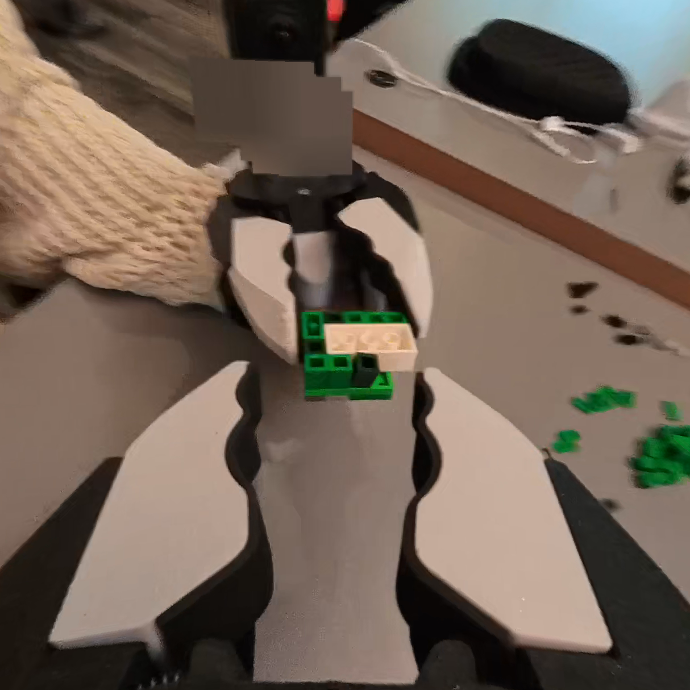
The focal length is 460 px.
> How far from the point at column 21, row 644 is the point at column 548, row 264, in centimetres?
approx 46.1 centimetres
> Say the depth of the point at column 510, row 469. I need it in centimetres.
It's roughly 8.7 centimetres from the lens.
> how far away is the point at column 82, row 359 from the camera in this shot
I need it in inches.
I'd say 11.3 inches.
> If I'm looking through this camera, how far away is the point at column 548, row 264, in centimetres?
Around 43.9 centimetres.
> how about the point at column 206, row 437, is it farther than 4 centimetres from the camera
yes
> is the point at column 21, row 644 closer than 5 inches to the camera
yes
